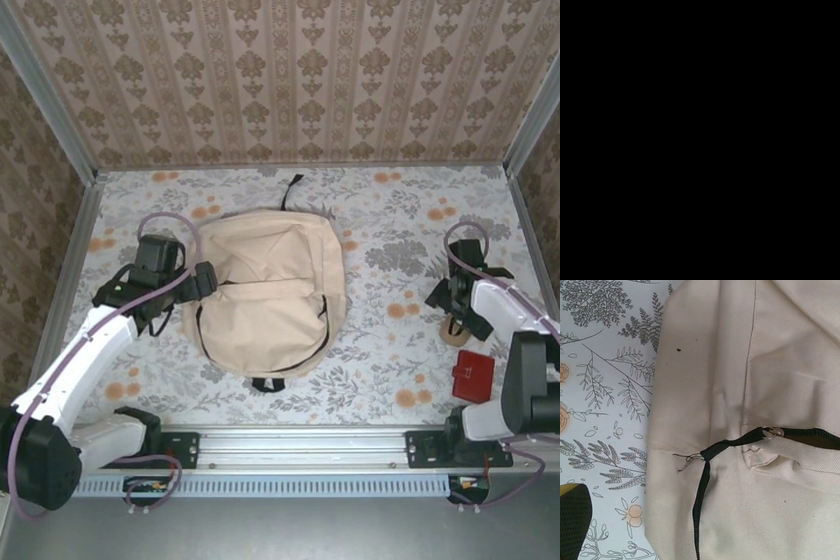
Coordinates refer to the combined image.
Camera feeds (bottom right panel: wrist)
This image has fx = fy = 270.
Along the approach axis, how far is the black zipper at (699,506) ahead of the jaws (cm)?
Answer:
~6.9 cm
which direction should the robot hand go, and how much, to face the black zipper at (699,506) straight on
Use cm.
Answer:
left by 1.3 cm, down by 8.4 cm
